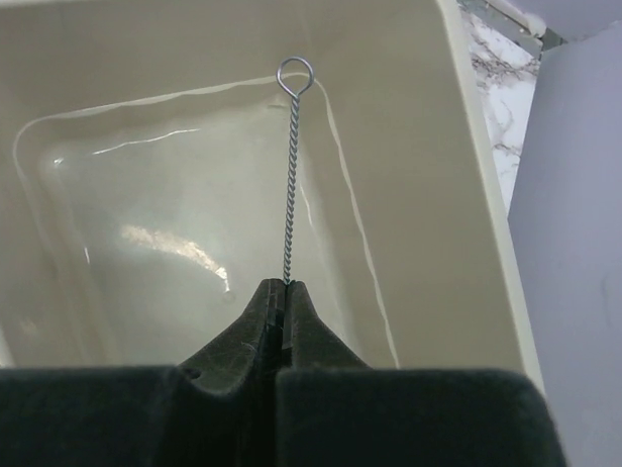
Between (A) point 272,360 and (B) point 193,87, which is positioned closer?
(A) point 272,360

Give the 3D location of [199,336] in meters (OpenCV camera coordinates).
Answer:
(-0.073, 0.067, 0.285)

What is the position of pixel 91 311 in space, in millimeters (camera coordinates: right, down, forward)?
(-130, 46, 256)

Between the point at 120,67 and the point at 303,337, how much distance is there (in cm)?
15.2

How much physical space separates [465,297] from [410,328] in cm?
5.9

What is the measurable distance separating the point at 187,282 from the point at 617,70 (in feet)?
1.391

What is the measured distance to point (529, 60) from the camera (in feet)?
1.427

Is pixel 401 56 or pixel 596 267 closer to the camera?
pixel 401 56

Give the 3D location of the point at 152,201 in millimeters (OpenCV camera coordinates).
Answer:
(-99, -20, 273)

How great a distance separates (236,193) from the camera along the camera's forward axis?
29.7cm

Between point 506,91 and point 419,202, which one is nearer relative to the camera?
point 419,202

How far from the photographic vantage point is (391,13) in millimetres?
205

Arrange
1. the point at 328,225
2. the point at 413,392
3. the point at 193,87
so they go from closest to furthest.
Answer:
1. the point at 413,392
2. the point at 193,87
3. the point at 328,225

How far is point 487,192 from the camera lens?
0.205m

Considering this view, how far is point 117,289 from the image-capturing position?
26.3 centimetres

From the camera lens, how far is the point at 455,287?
24.0cm

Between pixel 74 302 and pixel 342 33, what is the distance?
0.682 feet

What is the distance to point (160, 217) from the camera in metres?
0.275

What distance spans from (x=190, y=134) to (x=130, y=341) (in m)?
0.135

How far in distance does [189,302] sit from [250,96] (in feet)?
0.459

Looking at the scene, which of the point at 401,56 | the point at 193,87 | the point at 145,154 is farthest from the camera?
the point at 145,154

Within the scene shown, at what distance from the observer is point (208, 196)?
11.36 inches

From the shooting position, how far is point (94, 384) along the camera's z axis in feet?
0.108
